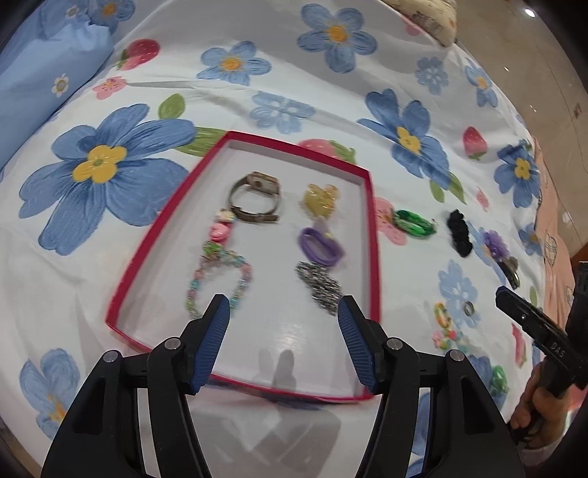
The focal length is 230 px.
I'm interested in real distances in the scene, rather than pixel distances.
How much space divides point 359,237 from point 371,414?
7.49 inches

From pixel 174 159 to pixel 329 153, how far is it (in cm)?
22.7

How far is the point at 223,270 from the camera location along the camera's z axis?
19.8cm

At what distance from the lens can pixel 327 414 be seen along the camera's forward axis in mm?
125

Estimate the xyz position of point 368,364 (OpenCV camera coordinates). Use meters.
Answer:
(0.031, 0.044, 0.070)

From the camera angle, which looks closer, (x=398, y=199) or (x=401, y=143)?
(x=398, y=199)

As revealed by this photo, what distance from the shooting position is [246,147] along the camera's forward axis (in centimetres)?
30.2

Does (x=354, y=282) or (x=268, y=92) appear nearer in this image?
(x=354, y=282)

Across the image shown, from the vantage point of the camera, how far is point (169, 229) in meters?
0.201

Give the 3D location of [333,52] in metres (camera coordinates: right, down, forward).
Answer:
(0.104, -0.393, 0.340)

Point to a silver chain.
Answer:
[320,285]

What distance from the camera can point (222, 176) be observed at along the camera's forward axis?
26.3 centimetres

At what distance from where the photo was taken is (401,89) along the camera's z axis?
39.7cm

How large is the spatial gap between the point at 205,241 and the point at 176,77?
1.177 ft

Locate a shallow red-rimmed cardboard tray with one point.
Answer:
(371,235)

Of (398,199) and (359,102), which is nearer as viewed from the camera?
(398,199)

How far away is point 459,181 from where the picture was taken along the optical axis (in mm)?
441

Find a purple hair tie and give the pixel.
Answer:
[320, 246]

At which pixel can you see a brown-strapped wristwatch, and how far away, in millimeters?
(257,199), 258 millimeters

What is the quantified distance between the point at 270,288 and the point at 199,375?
13.4cm

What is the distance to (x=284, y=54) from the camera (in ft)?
1.137
